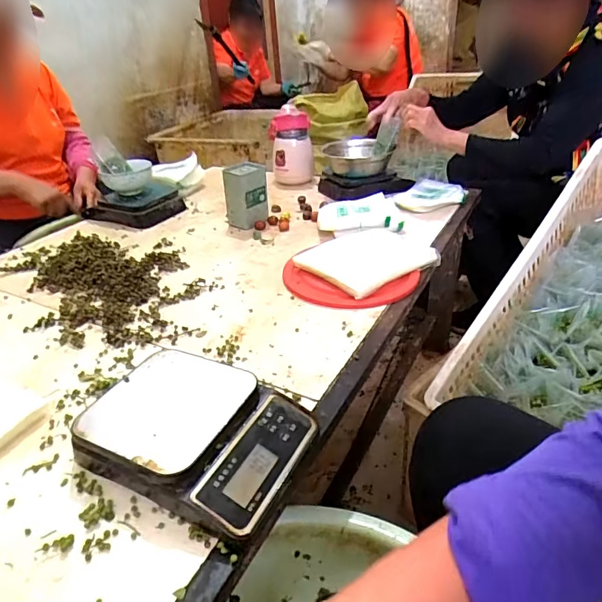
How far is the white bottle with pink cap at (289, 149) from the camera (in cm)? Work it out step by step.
Edges: (287, 103), (296, 185)
Physical span ≈ 22.2 cm
Apparent span = √((296 − 287)² + (185 − 103)²) = 82 px
Focal length ≈ 450 px
Distance = focal length × physical span / apparent span = 450 × 22.2 / 82 = 121.8 cm
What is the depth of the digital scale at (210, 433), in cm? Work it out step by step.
Edges: (93, 402), (280, 497)
Physical span ≈ 21.5 cm
Apparent span = √((280 − 93)² + (497 − 402)²) = 210 px
Distance = focal length × physical span / apparent span = 450 × 21.5 / 210 = 46.1 cm
